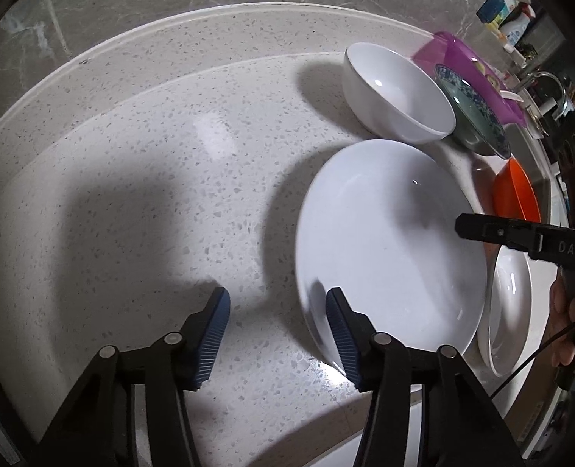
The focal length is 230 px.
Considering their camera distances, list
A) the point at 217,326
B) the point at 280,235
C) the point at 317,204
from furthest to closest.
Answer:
1. the point at 280,235
2. the point at 317,204
3. the point at 217,326

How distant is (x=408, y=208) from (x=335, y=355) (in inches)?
4.58

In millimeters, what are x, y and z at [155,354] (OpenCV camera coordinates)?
(-44, 41, 62)

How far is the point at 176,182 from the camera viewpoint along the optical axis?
0.151m

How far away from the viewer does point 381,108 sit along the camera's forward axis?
0.157 metres

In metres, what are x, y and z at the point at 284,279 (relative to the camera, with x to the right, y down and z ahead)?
(-0.002, 0.030, 0.150)

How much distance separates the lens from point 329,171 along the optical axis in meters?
0.132

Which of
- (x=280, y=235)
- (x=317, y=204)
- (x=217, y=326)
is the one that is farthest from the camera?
(x=280, y=235)

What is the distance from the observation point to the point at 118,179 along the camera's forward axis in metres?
0.141

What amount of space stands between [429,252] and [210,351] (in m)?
0.162

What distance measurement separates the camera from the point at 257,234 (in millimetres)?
154

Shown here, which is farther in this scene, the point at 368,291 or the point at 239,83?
the point at 239,83

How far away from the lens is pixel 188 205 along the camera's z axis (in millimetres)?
149

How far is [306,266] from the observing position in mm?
116

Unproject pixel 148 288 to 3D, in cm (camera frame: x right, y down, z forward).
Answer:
(-8.9, 3.5, 12.9)

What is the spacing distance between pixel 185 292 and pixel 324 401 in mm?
123

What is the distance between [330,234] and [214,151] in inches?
4.18

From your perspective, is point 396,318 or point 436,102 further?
point 436,102

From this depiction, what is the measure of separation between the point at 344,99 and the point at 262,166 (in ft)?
0.412

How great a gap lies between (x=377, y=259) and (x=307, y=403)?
11.1cm

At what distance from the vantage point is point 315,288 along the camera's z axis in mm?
116

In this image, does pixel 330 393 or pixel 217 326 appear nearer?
pixel 217 326

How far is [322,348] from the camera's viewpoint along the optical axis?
0.105 metres
